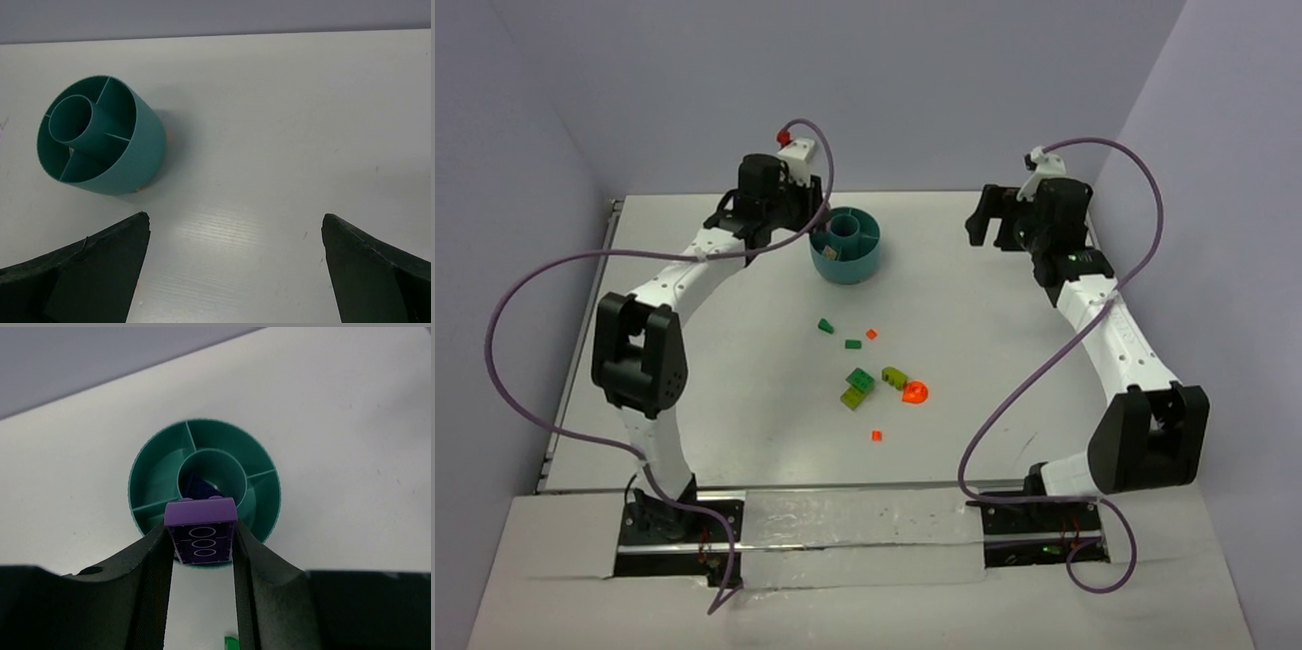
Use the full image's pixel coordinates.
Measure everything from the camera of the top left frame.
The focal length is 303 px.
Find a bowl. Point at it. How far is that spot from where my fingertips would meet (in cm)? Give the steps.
Where the fingertips would meet: pixel (234, 219), depth ≈ 14.9 cm
Bowl: pixel (139, 153), depth ≈ 37.0 cm
Ahead = object depth - fingertip depth = 37.0 - 14.9 = 22.1 cm
Right of the fingertips ≈ -12.4 cm
Down from the fingertips ≈ -5.3 cm
Total distance = sqrt(ahead^2 + right^2 + down^2) = sqrt(22.1^2 + (-12.4)^2 + (-5.3)^2) = 25.9 cm
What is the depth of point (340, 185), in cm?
37.5
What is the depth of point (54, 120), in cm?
36.3
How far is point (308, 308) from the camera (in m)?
0.347
